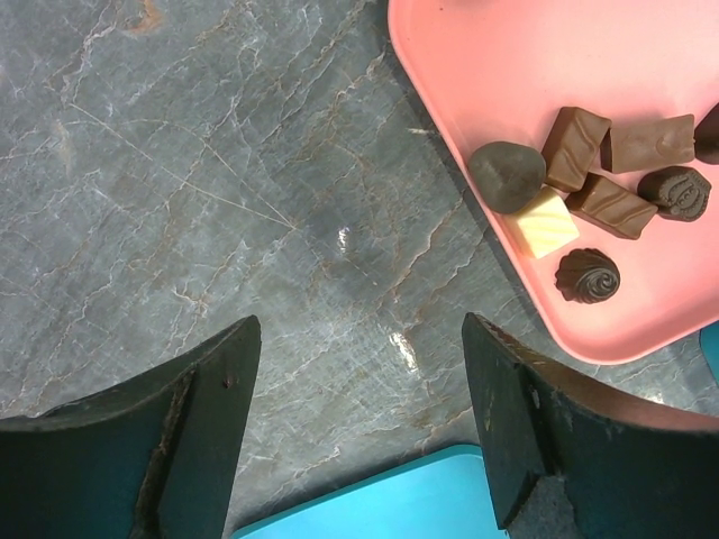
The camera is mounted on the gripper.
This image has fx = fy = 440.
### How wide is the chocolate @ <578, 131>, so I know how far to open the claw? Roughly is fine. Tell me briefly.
The chocolate @ <578, 131>: about 2 cm.

